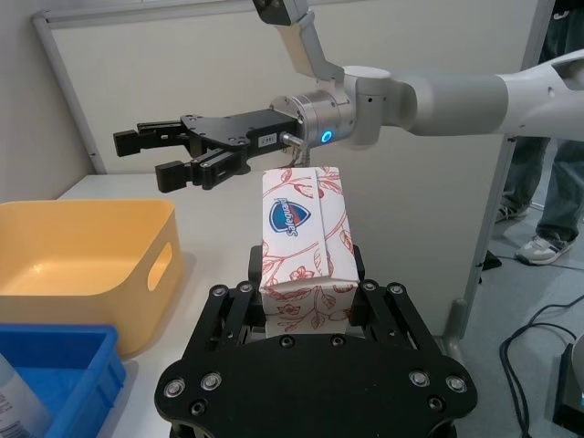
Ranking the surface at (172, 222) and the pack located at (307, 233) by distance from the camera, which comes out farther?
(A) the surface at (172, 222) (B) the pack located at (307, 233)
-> (A) the surface at (172, 222)
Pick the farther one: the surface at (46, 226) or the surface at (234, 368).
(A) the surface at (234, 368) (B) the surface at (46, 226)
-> (B) the surface at (46, 226)
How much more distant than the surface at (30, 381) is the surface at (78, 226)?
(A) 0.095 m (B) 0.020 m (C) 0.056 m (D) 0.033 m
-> (A) 0.095 m
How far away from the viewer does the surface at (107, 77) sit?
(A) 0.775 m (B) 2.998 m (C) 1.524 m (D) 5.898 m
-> (A) 0.775 m
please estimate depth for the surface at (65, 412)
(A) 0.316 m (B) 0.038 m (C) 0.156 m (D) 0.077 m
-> (A) 0.316 m
